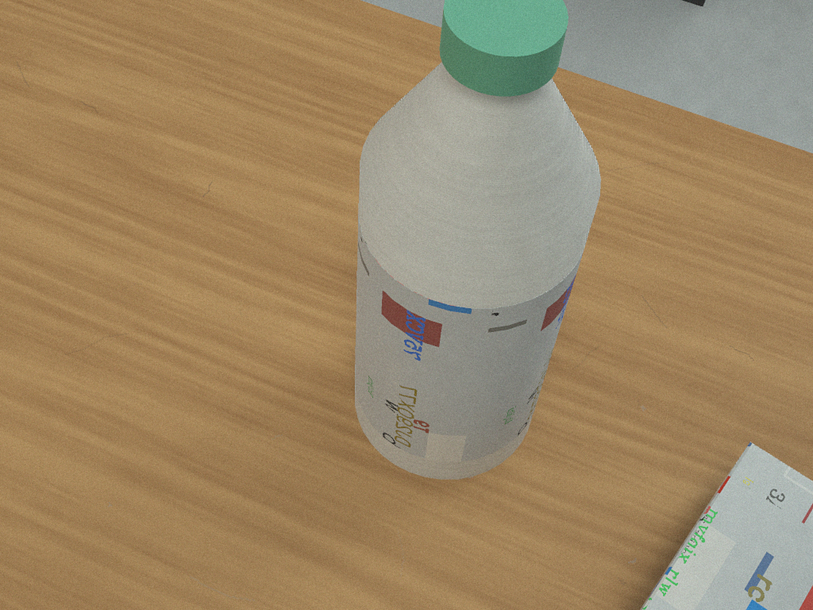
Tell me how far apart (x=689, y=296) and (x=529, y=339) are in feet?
0.480

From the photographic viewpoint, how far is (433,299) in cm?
30.9

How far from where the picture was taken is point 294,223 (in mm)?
465

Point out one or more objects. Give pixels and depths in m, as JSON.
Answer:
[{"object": "bottle", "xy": [469, 241], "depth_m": 0.289}]

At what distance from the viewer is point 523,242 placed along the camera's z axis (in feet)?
0.955

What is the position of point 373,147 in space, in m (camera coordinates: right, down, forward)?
(-0.009, -0.044, 0.306)

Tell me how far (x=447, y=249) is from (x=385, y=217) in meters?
0.020

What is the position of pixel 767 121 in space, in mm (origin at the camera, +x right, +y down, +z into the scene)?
(554, -281, 1692)

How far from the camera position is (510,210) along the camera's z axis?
0.286m

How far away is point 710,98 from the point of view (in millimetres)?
1713

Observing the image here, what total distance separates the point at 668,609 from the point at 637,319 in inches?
5.42

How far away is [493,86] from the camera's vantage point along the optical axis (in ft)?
0.865

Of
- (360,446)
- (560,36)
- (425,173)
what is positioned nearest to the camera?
(560,36)

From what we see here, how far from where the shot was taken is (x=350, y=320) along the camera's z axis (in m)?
0.439

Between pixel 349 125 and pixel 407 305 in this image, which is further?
pixel 349 125

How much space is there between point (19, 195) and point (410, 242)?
9.40 inches

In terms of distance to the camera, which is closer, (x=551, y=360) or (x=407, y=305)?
(x=407, y=305)

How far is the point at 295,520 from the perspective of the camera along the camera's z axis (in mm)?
391
